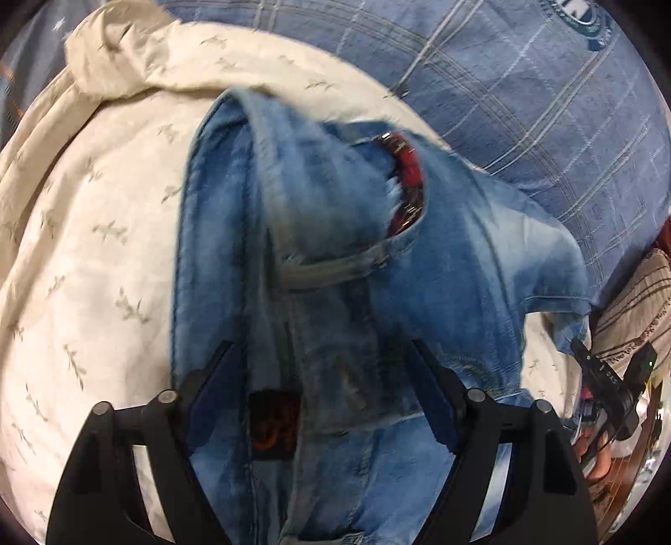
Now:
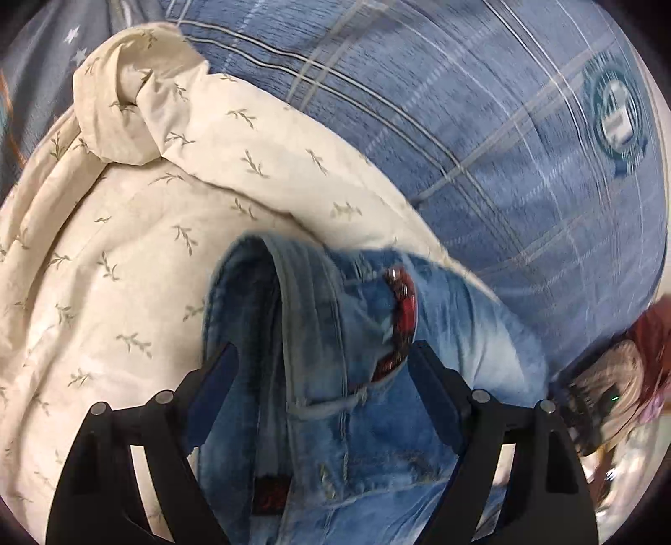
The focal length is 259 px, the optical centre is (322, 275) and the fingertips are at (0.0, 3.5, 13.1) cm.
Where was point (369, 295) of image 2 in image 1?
[362, 154]
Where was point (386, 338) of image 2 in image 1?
[393, 196]
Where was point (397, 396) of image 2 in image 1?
[426, 260]
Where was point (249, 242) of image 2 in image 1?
[226, 103]
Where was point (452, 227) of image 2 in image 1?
[443, 112]
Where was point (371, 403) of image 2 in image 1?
[394, 268]
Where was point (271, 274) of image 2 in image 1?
[249, 132]
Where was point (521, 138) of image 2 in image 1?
[478, 11]
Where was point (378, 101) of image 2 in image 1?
[335, 8]
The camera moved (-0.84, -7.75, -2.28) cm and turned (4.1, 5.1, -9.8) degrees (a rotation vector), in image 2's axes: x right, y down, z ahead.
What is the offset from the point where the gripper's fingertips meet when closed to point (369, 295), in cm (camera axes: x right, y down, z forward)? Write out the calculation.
Same point in image 1: (362, 154)
Lens distortion: too large to triangulate
Depth ≈ 17.1 cm
Right of the camera = (x - centre x) × depth / focal length = (369 - 322) × 17.1 / 259 = 3.1 cm
Down from the camera = (y - centre y) × depth / focal length = (295 - 275) × 17.1 / 259 = 1.3 cm
From the fingertips = (right, down, depth) - fingertips = (3.1, 1.3, 17.1) - (0.0, 3.5, 13.1) = (3.1, -2.2, 4.0) cm
Would closing now pinch that exact spot? no
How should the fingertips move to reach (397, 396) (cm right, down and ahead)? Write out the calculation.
Same point in image 1: (426, 260)
Lens distortion: too large to triangulate
Depth ≈ 17.5 cm
Right of the camera ≈ 5.7 cm
Down from the camera ≈ 9.2 cm
From the fingertips = (right, down, depth) - fingertips = (5.7, 9.2, 17.5) - (0.0, 3.5, 13.1) = (5.7, 5.7, 4.4) cm
Would closing now pinch that exact spot? no
